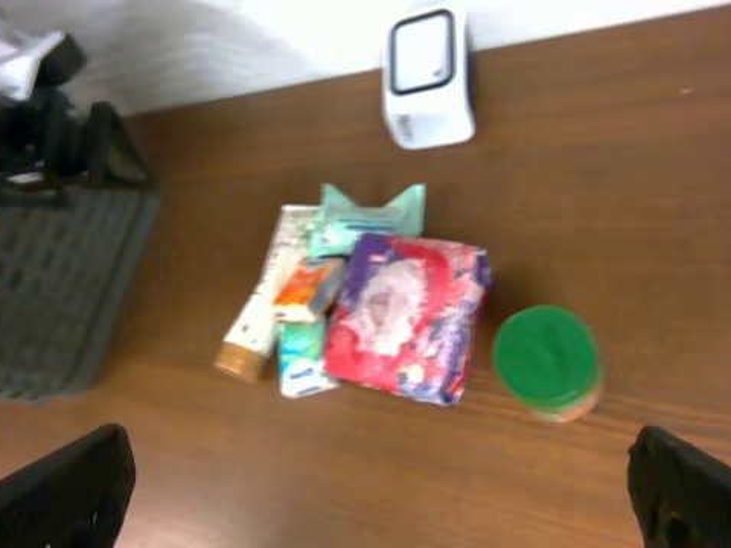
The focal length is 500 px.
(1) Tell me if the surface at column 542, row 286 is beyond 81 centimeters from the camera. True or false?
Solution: False.
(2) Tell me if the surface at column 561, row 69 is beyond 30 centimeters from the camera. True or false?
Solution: True.
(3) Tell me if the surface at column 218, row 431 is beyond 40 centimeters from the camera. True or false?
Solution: True.
